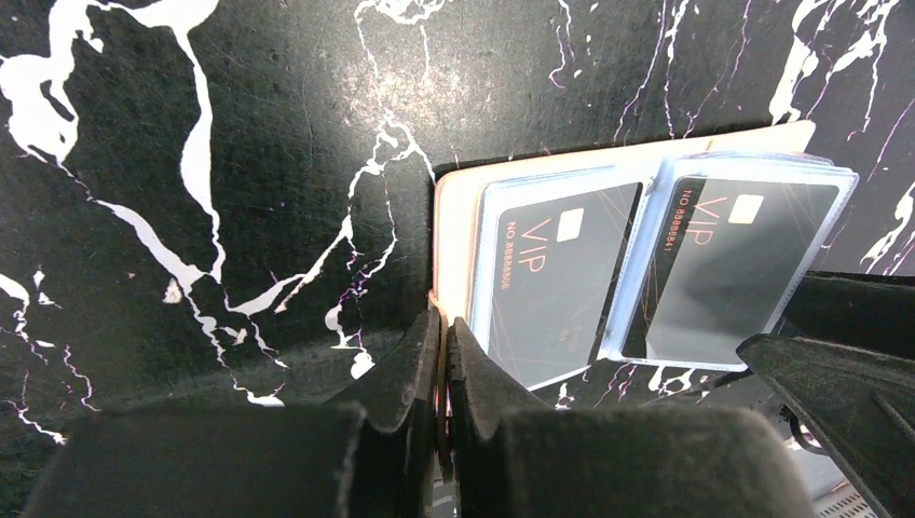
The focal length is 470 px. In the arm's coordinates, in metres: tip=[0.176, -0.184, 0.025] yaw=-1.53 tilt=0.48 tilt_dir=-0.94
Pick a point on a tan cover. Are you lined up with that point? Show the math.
Tan cover: at (453, 231)
Going straight down, the gripper lands at: (430, 300)
Offset right in the image ~ 0.007 m
Offset up in the image ~ 0.028 m
Image right, in the arm's axes = (cos(yaw), sin(yaw)) = (cos(-1.53), sin(-1.53)) = (0.041, -0.999)
Image up, in the arm's axes = (-sin(yaw), cos(yaw)) = (0.999, 0.041)
Move = offset right * image right + offset up * image up = 0.007 * (0.041, -0.999) + 0.028 * (0.999, 0.041) = (0.028, -0.006) m
Goal = tip + move = (0.176, -0.184) + (0.028, -0.006) = (0.204, -0.190) m
Distance to move = sqrt(0.028**2 + (-0.006)**2) = 0.029 m
Lined up (within 0.02 m)? 0.029 >= 0.02, so no
